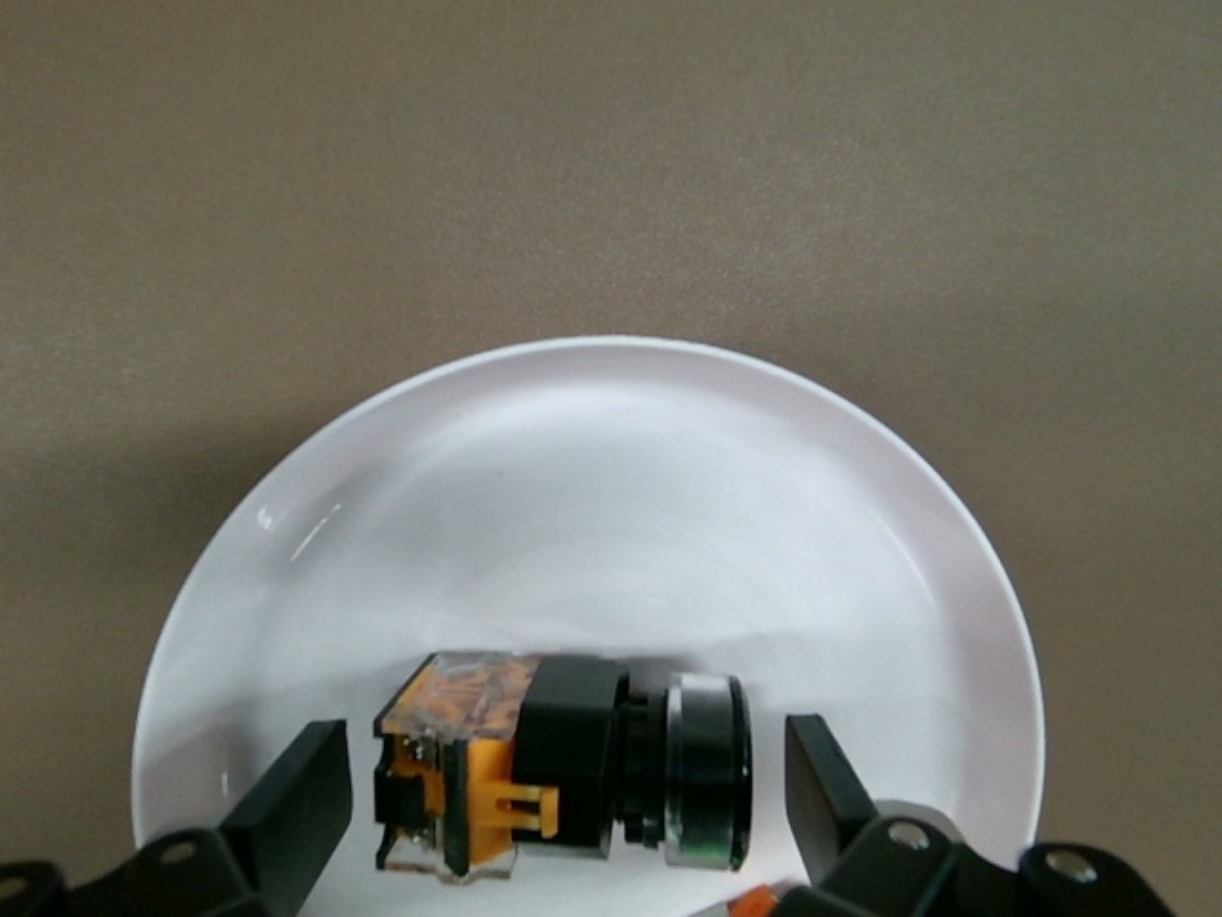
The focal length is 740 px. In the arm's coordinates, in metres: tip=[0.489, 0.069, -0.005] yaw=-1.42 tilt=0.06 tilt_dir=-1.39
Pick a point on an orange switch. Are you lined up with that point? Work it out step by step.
Orange switch: at (556, 763)
Going straight down, the gripper lands at: (566, 730)
Gap right in the image ≈ -0.001 m
Gap up in the image ≈ 0.010 m (as if seen from straight overhead; perspective puts the point's pixel below the landing spot)
Image right, in the arm's axes = (cos(yaw), sin(yaw)) = (cos(-1.42), sin(-1.42)) = (0.150, -0.989)
Image up, in the arm's axes = (-sin(yaw), cos(yaw)) = (0.989, 0.150)
Move = gap right × image right + gap up × image up = -0.001 × (0.150, -0.989) + 0.010 × (0.989, 0.150) = (0.010, 0.002) m
Goal = tip + move = (0.489, 0.069) + (0.010, 0.002) = (0.499, 0.071) m
Length of the move = √(0.010² + 0.002²) = 0.010 m
Lined up (within 0.02 m)? 0.010 < 0.02, so yes
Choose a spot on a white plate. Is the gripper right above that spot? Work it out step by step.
White plate: at (571, 497)
Going straight down, the gripper lands at: (566, 730)
Gap right in the image ≈ 0.002 m
Gap up in the image ≈ 0.052 m
Image right, in the arm's axes = (cos(yaw), sin(yaw)) = (cos(-1.42), sin(-1.42)) = (0.150, -0.989)
Image up, in the arm's axes = (-sin(yaw), cos(yaw)) = (0.989, 0.150)
Move = gap right × image right + gap up × image up = 0.002 × (0.150, -0.989) + 0.052 × (0.989, 0.150) = (0.052, 0.006) m
Goal = tip + move = (0.489, 0.069) + (0.052, 0.006) = (0.541, 0.075) m
Length of the move = √(0.052² + 0.006²) = 0.052 m
Lined up (within 0.02 m)? 0.052 ≥ 0.02, so no
